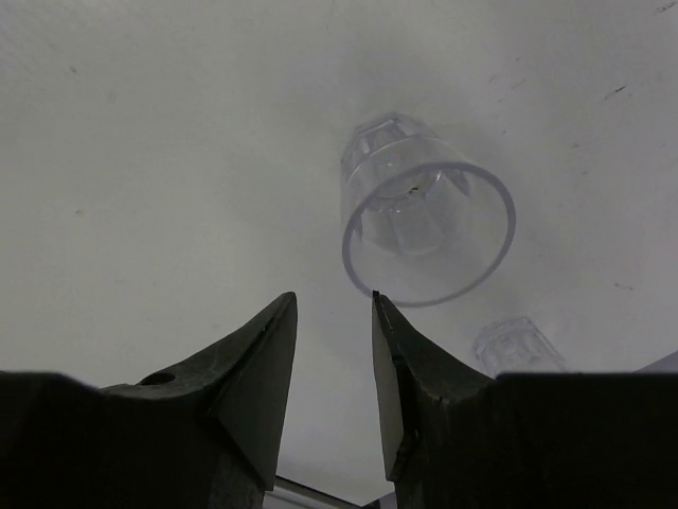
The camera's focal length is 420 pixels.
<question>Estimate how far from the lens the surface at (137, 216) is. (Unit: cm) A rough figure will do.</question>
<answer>20</answer>
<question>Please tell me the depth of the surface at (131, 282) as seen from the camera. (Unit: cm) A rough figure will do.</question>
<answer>23</answer>
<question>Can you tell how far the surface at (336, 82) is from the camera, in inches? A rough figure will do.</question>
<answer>7</answer>
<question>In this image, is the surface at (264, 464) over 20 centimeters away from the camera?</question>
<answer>no</answer>
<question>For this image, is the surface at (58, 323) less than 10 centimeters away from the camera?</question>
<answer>no</answer>
